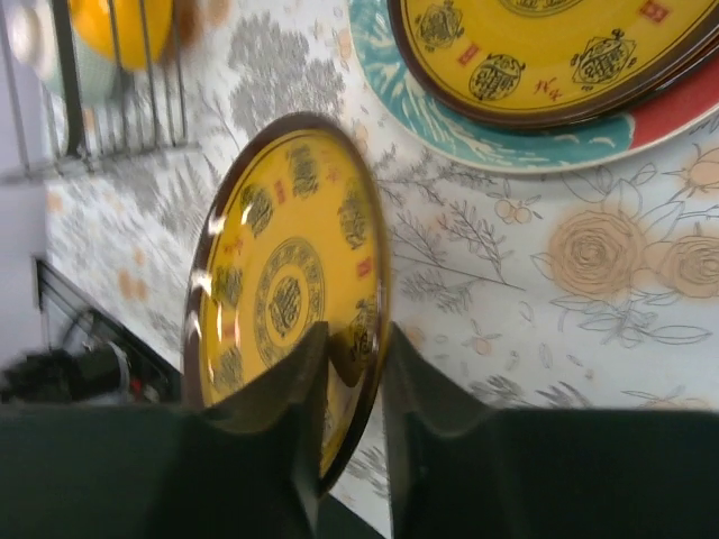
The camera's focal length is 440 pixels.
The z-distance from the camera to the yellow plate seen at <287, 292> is 182 mm.
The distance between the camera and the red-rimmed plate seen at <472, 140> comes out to 210 mm.
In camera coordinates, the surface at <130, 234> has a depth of 495 mm.
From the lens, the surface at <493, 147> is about 204 mm away.
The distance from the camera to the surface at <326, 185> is 165 mm.
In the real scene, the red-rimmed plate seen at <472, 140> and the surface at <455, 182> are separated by 35 mm, point to point.
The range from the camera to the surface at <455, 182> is 243 mm.
